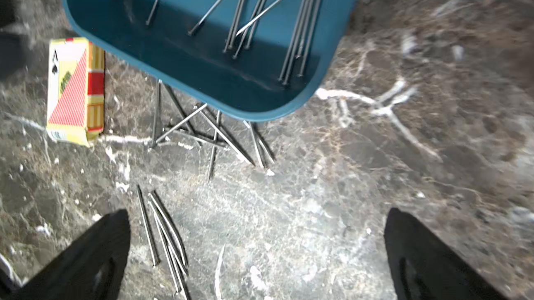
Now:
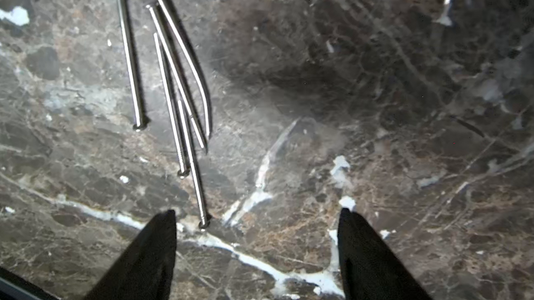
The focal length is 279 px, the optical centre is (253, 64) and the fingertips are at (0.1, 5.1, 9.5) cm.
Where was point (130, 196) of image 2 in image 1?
out of view
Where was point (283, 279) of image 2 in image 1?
out of view
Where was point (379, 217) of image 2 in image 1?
out of view
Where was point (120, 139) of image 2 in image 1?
[150, 274]
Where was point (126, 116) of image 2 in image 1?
[150, 260]
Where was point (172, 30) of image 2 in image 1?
[159, 210]
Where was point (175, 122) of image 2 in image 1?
[169, 259]
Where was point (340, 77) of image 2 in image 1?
[235, 216]
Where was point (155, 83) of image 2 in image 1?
[159, 238]
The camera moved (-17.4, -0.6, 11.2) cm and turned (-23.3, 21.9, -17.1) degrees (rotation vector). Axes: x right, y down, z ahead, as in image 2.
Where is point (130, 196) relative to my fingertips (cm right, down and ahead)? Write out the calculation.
Match in image 1: out of view, so can't triangulate
Estimated depth ≈ 15.3 cm
Right of the camera ≈ -6.8 cm
Down from the camera ≈ 6.8 cm
Offset = (right, down, depth) - fingertips = (-6.8, 6.8, 15.3) - (0.1, 5.1, 9.5) = (-6.9, 1.7, 5.8) cm
Between the fingers? no
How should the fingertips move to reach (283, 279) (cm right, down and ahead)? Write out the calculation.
Match in image 1: out of view, so can't triangulate
Estimated depth ≈ 16.5 cm
Right of the camera ≈ 1.8 cm
Down from the camera ≈ 11.9 cm
Offset = (right, down, depth) - fingertips = (1.8, 11.9, 16.5) - (0.1, 5.1, 9.5) = (1.7, 6.8, 7.0) cm
Between the fingers? no
